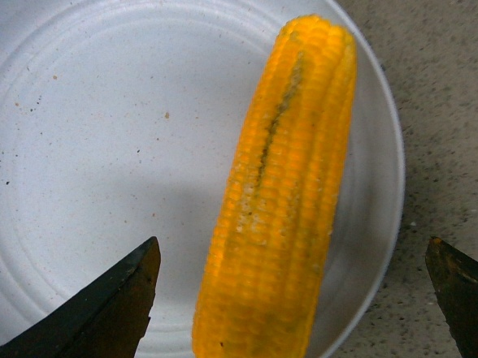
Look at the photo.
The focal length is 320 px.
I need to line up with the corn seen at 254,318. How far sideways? left 0.4 inches
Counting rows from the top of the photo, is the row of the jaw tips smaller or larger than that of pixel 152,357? smaller
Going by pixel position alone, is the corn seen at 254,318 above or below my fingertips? below
